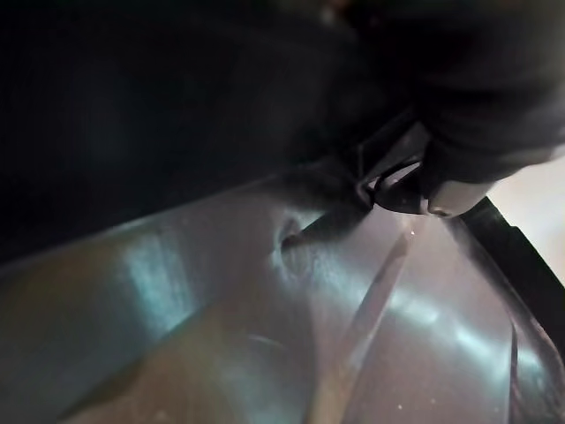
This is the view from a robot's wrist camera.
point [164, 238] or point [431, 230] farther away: Point [431, 230]
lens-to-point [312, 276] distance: 3.7 in
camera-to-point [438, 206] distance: 3.3 in
